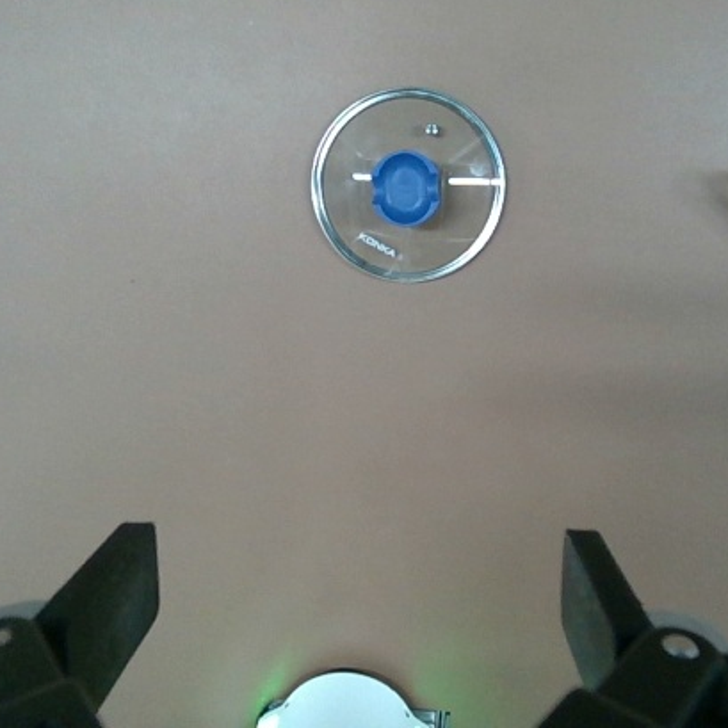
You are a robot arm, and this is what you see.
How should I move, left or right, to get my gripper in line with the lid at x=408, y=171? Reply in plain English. Right, I think.
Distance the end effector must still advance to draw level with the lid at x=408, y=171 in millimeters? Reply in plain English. Around 418 mm to go.
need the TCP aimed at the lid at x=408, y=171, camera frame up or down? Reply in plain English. Direction: up.
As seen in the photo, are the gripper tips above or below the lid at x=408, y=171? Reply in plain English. The gripper tips appear below the lid at x=408, y=171 in the photo.
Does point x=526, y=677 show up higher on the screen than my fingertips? No.
